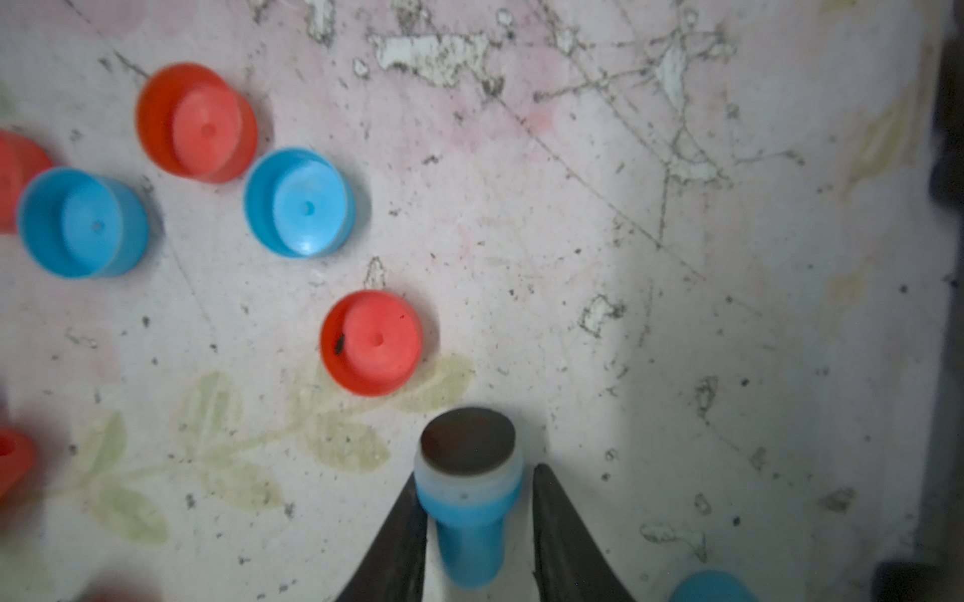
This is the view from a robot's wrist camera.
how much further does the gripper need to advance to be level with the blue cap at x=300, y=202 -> 2.9 centimetres
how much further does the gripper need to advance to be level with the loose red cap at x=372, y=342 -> 1.5 centimetres
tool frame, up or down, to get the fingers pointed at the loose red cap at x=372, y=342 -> up
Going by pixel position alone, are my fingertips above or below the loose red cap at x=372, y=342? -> below
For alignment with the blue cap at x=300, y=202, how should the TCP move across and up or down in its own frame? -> left by 4.9 centimetres and up by 6.8 centimetres
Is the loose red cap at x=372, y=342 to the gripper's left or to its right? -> left
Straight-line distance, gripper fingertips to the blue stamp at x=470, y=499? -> 2.3 centimetres
